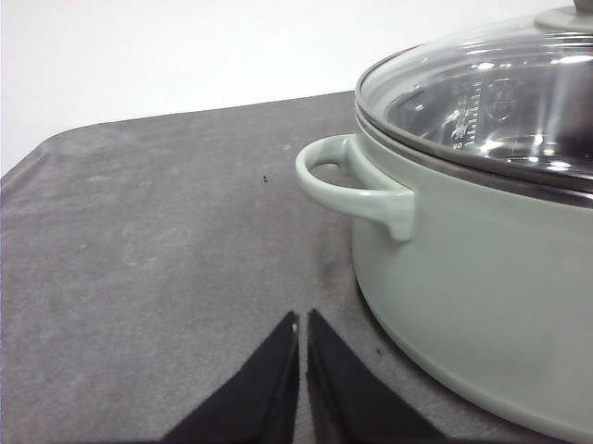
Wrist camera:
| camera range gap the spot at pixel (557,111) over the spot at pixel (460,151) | 16 centimeters |
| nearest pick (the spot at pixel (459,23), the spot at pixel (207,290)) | the spot at pixel (207,290) |
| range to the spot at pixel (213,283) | 33 centimeters |
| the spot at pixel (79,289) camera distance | 35 centimeters |
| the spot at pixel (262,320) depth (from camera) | 29 centimeters |
